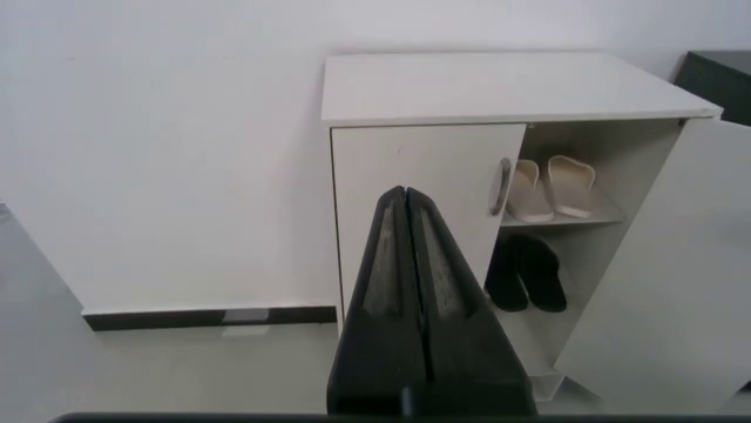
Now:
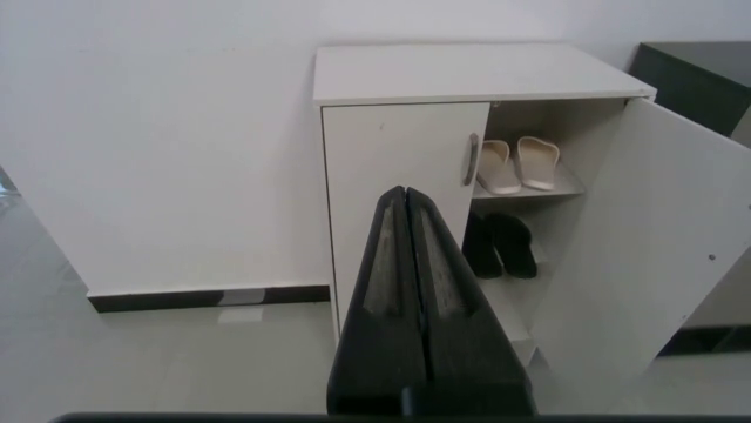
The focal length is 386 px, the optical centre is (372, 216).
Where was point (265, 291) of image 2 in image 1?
[269, 312]
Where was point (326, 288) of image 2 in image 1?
[333, 309]
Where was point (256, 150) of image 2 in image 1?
[260, 166]
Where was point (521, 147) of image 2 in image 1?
[552, 167]
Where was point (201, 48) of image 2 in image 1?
[200, 56]
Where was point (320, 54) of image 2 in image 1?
[330, 64]
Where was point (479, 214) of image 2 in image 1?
[502, 239]
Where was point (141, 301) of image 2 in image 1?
[138, 320]
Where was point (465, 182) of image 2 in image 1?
[493, 211]
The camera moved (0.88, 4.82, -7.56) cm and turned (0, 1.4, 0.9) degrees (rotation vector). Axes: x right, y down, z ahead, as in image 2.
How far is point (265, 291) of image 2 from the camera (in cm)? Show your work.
Match in image 1: (269, 312)
Lens distortion: small
With the camera's turn undone = (269, 312) rotated by (0, -1.4, -0.9) degrees = (260, 314)
Parallax in y = 314 − 291 = 23 px
Pixels from centre = 314 − 216 = 98 px
Depth = (focal length × move down − pixels from centre × move ahead) ÷ parallax = (386 × 4.82 − 98 × (-7.56)) ÷ 23 = (1860.52 − (-740.88)) ÷ 23 = 2601.4 ÷ 23 = 113.1 cm
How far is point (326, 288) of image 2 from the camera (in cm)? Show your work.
Match in image 1: (333, 309)
Lens distortion: small
With the camera's turn undone = (333, 309) rotated by (0, -1.4, -0.9) degrees = (325, 310)
Parallax in y = 310 − 288 = 22 px
Pixels from centre = 310 − 216 = 94 px
Depth = (focal length × move down − pixels from centre × move ahead) ÷ parallax = (386 × 4.82 − 94 × (-7.56)) ÷ 22 = (1860.52 − (-710.64)) ÷ 22 = 2571.16 ÷ 22 = 116.9 cm
